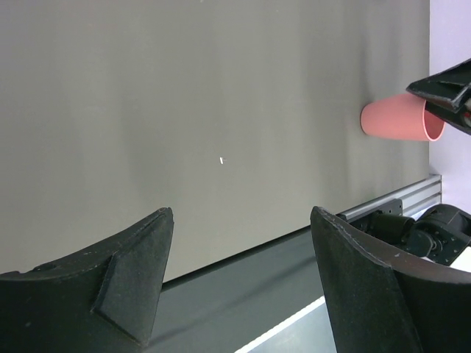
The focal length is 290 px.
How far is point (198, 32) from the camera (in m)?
0.303
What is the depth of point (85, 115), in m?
0.249
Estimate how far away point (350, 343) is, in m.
0.094
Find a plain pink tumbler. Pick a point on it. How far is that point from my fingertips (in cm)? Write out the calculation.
Where the fingertips would meet: at (241, 214), depth: about 14.9 cm
Plain pink tumbler: at (399, 117), depth: about 42.7 cm
Forward = object depth - fingertip depth = 42.7 - 14.9 = 27.8 cm
Right of the fingertips: about 24.0 cm
Down from the fingertips: about -10.9 cm
Straight-line distance = sqrt(forward^2 + right^2 + down^2) = sqrt(27.8^2 + 24.0^2 + (-10.9)^2) = 38.3 cm
